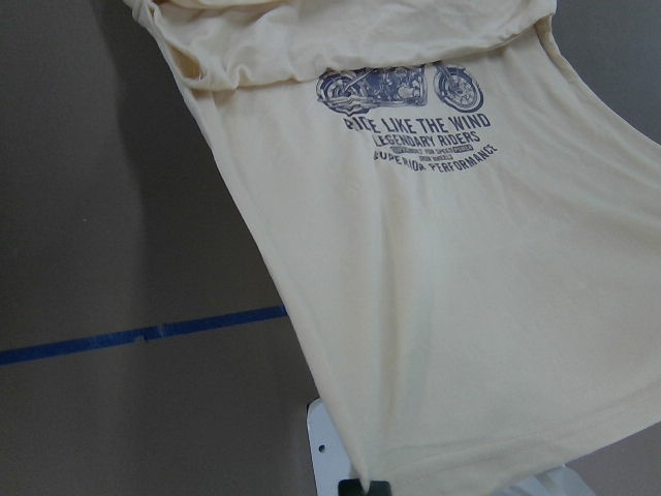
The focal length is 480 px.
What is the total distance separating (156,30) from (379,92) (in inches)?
7.32

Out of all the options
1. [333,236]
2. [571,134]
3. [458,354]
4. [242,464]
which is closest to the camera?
[458,354]

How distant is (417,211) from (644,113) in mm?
393

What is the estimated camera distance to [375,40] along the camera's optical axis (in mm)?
427

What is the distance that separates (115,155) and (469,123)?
306 millimetres

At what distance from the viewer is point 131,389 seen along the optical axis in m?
0.354

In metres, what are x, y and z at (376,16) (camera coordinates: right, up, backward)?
(0.041, 0.211, -0.432)

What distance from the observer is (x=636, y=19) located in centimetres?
57.7

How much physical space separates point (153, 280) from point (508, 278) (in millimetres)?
274

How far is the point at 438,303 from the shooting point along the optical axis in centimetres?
33.7

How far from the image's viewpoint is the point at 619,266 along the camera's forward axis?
387mm

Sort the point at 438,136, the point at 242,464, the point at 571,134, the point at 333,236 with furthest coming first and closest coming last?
1. the point at 571,134
2. the point at 438,136
3. the point at 242,464
4. the point at 333,236

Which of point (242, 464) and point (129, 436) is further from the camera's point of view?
point (242, 464)

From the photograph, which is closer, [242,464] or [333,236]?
[333,236]

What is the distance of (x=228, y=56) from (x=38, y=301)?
0.226 m

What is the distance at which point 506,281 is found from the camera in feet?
1.191

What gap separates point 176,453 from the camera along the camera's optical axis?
361mm

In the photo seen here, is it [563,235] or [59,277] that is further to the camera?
[563,235]

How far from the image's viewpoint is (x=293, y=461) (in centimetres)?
38.9

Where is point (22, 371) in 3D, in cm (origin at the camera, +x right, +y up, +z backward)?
(-21.5, -8.4, -33.3)

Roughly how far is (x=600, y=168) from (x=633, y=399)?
0.217 m

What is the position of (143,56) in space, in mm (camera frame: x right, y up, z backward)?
(-149, 154, -381)

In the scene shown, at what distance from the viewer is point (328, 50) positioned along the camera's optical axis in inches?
16.02
